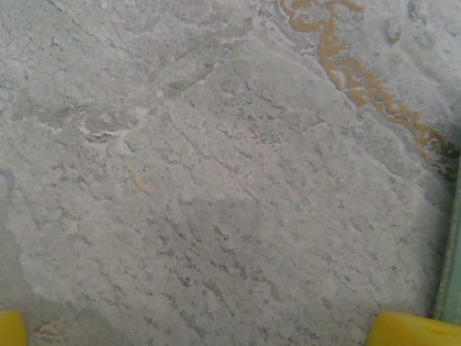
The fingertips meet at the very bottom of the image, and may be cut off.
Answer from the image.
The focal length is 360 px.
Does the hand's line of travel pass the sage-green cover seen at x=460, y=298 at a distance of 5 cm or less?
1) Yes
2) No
2
